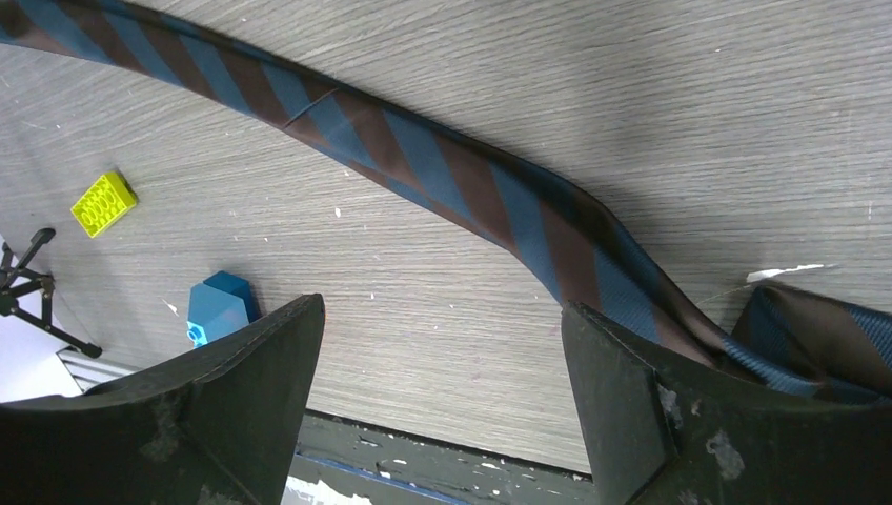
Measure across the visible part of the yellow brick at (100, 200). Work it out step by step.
Physical size ~ 3.5 cm
Edges: (90, 188), (117, 220)
Apparent size = sqrt((117 - 90)**2 + (220 - 188)**2) = 42 px
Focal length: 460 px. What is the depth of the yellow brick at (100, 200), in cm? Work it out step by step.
Distance = focal length * physical size / apparent size = 460 * 3.5 / 42 = 38.3 cm
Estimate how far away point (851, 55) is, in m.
0.151
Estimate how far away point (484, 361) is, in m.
0.293
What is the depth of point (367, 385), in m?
0.363
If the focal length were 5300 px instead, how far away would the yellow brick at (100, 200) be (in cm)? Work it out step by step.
Distance = focal length * physical size / apparent size = 5300 * 3.5 / 42 = 441.7 cm
